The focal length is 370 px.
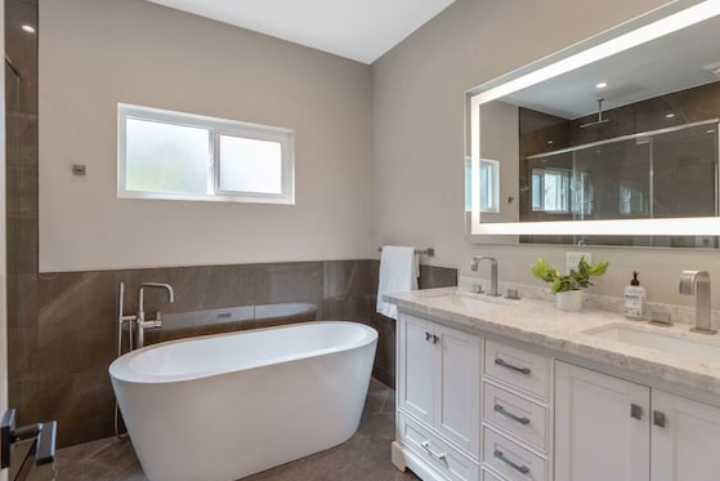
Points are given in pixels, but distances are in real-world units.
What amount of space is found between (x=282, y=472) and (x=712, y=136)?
103 inches

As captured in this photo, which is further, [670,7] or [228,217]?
[228,217]

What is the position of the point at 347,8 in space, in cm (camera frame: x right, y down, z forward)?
(-9, -165, 258)

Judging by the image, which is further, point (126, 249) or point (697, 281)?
point (126, 249)

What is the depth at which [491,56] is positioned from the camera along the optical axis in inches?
88.3

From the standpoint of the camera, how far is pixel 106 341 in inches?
99.7

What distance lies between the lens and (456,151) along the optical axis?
2515 millimetres

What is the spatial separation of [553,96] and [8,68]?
298cm

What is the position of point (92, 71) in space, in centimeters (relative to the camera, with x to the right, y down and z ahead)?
(-173, -110, 246)

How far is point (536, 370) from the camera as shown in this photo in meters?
1.38

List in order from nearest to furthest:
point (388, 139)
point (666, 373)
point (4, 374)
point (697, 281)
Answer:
point (4, 374)
point (666, 373)
point (697, 281)
point (388, 139)

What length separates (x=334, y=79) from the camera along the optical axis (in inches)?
130

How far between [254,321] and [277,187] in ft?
3.68

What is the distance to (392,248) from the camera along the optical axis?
301 cm

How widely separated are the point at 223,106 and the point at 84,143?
3.04ft

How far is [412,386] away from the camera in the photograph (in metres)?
2.06

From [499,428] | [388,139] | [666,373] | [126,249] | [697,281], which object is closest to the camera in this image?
[666,373]

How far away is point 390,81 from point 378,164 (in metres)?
0.73

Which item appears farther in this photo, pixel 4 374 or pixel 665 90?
pixel 665 90

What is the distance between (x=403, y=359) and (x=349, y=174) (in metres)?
1.86

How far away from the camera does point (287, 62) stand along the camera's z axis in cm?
310

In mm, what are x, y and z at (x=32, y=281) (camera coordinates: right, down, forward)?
(-1962, 244, 2343)

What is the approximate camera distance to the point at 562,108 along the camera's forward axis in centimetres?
193
